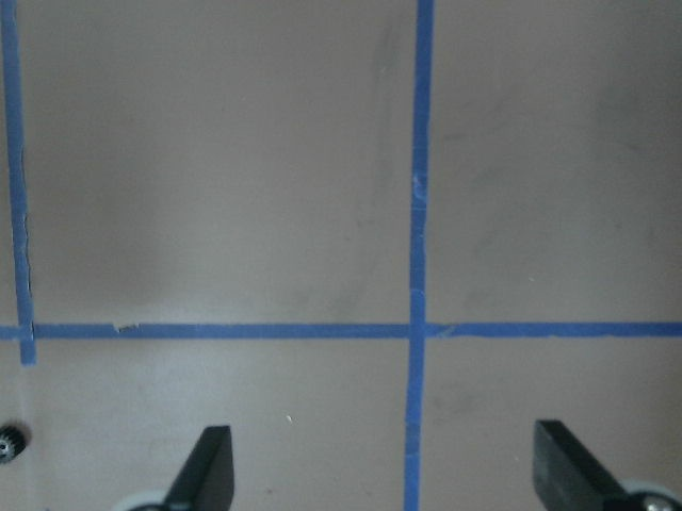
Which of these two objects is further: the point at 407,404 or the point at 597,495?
the point at 407,404

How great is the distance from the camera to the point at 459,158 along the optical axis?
301 mm

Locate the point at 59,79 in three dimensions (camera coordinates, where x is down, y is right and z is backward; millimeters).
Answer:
(-104, -167, -290)

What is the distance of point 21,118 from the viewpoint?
29.3 cm

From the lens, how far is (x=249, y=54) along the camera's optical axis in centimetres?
29.1

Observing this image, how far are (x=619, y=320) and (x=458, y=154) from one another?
5.85 inches

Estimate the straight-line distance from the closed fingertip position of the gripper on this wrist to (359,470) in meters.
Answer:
0.186

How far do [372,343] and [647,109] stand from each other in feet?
0.723

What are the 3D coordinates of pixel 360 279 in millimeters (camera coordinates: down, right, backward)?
(15, 11, -309)

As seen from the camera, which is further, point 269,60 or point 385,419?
point 385,419

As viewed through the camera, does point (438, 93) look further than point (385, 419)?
No

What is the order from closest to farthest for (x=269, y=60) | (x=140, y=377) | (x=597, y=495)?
(x=597, y=495) → (x=269, y=60) → (x=140, y=377)

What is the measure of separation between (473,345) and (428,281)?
5.1 cm

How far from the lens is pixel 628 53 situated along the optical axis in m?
0.294

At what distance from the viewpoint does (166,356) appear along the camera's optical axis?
12.35 inches

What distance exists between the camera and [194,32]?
0.946ft

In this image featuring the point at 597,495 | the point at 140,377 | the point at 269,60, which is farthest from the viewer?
the point at 140,377

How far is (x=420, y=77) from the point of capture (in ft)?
0.964

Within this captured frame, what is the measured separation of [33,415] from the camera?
317 mm

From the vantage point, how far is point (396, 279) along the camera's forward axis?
310 mm

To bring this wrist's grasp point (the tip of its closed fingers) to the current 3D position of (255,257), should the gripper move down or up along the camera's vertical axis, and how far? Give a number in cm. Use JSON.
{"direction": "up", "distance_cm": 5.7}

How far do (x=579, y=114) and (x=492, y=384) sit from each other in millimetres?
176

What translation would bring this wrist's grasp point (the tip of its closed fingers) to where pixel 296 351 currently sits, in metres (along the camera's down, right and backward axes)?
(0.004, -0.041, -0.155)

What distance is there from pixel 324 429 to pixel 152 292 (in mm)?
140

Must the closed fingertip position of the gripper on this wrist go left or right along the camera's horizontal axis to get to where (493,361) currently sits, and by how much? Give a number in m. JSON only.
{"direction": "right", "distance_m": 0.085}

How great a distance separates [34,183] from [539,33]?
1.033 feet

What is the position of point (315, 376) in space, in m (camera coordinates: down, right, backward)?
(0.077, -0.017, -0.317)
